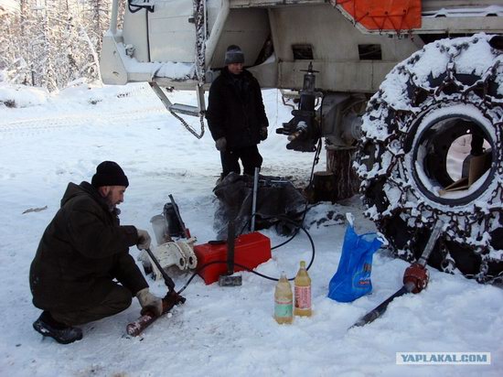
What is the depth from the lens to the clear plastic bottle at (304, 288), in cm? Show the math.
Edge pixels: (303, 260), (303, 316)
Actual span across the line of sight ≈ 32.1 cm
Span in pixels = 316 − 260 = 56 px
Focal length ≈ 560 px
Depth = focal length × actual span / span in pixels = 560 × 32.1 / 56 = 321.0 cm
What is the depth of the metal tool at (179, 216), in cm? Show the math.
Edge pixels: (171, 193), (189, 238)
Actual span across the line of sight ≈ 38.7 cm
Span in pixels = √((189 − 171)² + (238 − 193)²) = 48 px
Depth = focal length × actual span / span in pixels = 560 × 38.7 / 48 = 451.5 cm
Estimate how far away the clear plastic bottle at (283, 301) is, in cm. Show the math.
Edge pixels: (283, 273), (283, 324)
Actual span across the line of sight ≈ 29.0 cm
Span in pixels = 324 − 273 = 51 px
Depth = focal length × actual span / span in pixels = 560 × 29.0 / 51 = 318.4 cm
